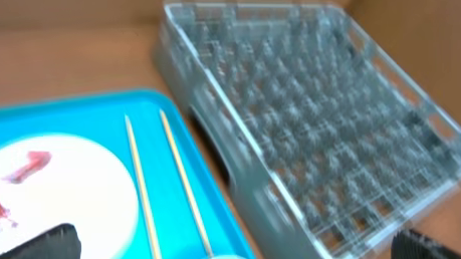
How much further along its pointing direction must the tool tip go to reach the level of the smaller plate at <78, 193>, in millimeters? ~249 millimeters
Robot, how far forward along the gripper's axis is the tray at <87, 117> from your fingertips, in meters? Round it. ~0.37 meters
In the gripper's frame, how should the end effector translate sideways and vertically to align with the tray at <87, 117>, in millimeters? Left 221 millimeters / down 129 millimeters
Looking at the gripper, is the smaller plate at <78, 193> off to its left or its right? Left
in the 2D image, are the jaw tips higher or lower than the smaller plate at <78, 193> Lower
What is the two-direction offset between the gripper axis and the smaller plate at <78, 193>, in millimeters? Left 194 millimeters / down 177 millimeters
